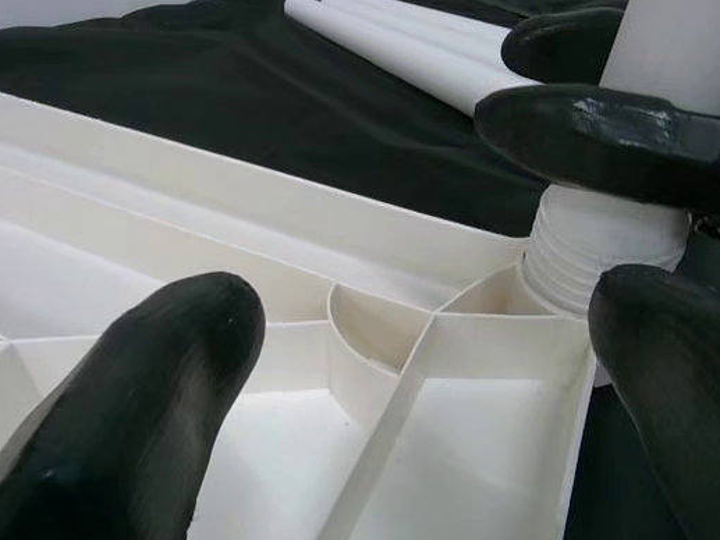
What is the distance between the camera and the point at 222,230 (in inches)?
9.86

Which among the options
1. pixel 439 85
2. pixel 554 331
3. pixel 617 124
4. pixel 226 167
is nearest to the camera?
pixel 617 124

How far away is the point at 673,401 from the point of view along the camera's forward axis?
0.075 m

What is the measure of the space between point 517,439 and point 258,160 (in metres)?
0.194

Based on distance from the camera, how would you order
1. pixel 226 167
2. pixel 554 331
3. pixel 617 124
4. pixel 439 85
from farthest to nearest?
pixel 439 85, pixel 226 167, pixel 554 331, pixel 617 124

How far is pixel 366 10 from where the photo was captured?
1.555ft

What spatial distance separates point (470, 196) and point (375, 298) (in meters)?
0.103

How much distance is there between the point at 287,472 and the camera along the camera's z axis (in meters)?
0.162

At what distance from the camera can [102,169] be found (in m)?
0.274

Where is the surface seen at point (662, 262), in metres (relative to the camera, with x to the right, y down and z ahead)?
(0.091, -0.002, 0.164)

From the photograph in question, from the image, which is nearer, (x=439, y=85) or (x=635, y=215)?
(x=635, y=215)

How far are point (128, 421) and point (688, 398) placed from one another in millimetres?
69

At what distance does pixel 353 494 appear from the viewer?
149 millimetres

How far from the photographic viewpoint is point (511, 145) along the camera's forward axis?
151 mm

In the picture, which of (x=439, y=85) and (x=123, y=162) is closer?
(x=123, y=162)

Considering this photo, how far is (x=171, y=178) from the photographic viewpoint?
10.26 inches

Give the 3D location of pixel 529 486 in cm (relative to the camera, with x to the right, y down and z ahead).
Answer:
(4.7, 6.0, 15.4)

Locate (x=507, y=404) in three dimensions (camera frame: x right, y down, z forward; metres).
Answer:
(0.047, 0.042, 0.176)

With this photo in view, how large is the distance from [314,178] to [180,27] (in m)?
0.270

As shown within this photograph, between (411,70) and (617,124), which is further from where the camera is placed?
(411,70)

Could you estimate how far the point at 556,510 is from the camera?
144 millimetres

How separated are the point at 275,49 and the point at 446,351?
325mm

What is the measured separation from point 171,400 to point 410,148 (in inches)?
10.26
